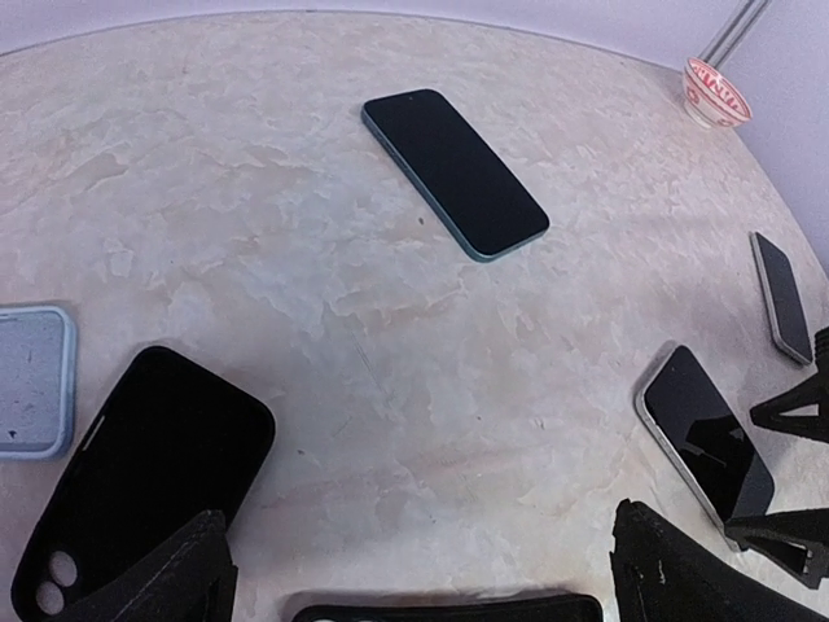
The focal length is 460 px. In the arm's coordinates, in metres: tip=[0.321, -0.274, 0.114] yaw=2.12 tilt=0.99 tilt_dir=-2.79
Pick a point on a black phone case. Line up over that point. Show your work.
Black phone case: at (176, 443)
Where the gripper would land: (354, 541)
Offset right in the picture: about -0.081 m
Offset up in the picture: about 0.036 m
Picture right, in the arm's axes = (cos(yaw), sin(yaw)) = (cos(2.12), sin(2.12)) = (-0.522, 0.853)
Picture up, in the arm's axes = (-sin(yaw), cos(yaw)) = (-0.853, -0.522)
Move = offset right * picture right + offset up * picture up = -0.081 * (-0.522, 0.853) + 0.036 * (-0.853, -0.522) = (0.012, -0.088) m
Target = tip + move = (0.321, -0.274) + (0.012, -0.088) = (0.333, -0.362) m
Distance to move = sqrt(0.012^2 + (-0.088)^2) = 0.089 m
Lined up before the move (within 0.02 m)? 0.089 >= 0.02, so no
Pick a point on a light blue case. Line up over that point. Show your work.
Light blue case: at (39, 336)
Where the gripper would land: (354, 541)
Offset right in the picture: about -0.168 m
Offset up in the picture: about 0.077 m
Picture right, in the arm's axes = (cos(yaw), sin(yaw)) = (cos(2.12), sin(2.12)) = (-0.522, 0.853)
Picture up, in the arm's axes = (-sin(yaw), cos(yaw)) = (-0.853, -0.522)
Move = offset right * picture right + offset up * picture up = -0.168 * (-0.522, 0.853) + 0.077 * (-0.853, -0.522) = (0.022, -0.183) m
Target = tip + move = (0.321, -0.274) + (0.022, -0.183) = (0.343, -0.457) m
Distance to move = sqrt(0.022^2 + (-0.183)^2) = 0.184 m
Lined up before the move (within 0.02 m)? 0.184 >= 0.02, so no
